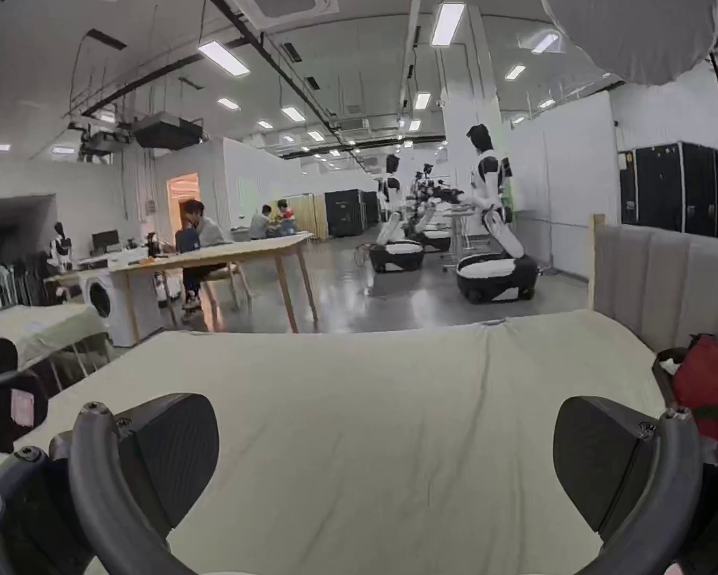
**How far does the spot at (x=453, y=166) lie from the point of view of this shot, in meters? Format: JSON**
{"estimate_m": 5.308}

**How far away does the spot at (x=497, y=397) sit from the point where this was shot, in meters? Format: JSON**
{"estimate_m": 0.645}

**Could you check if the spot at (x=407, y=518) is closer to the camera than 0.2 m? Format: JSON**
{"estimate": false}

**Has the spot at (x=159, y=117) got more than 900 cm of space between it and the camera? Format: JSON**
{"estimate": false}

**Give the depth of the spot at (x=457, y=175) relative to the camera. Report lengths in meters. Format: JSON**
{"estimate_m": 5.320}

